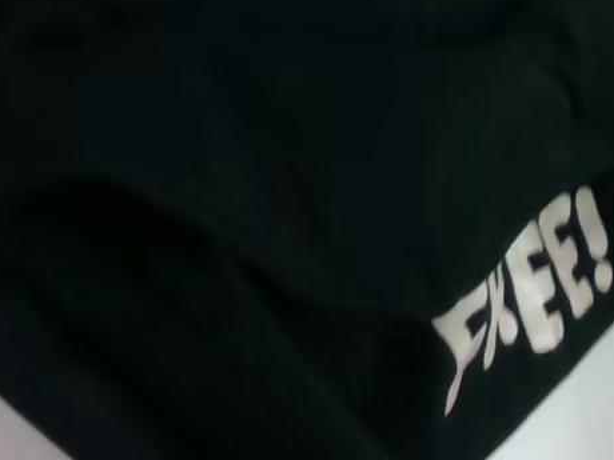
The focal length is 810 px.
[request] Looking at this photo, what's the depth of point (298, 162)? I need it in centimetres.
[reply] 25.3 cm
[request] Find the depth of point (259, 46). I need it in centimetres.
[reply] 24.8 cm
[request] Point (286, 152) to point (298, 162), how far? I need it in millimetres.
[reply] 5 mm
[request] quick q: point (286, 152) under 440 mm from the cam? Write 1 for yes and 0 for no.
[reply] 1
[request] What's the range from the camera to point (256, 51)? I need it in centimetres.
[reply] 24.7 cm
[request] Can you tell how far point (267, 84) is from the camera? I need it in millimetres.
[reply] 248 mm
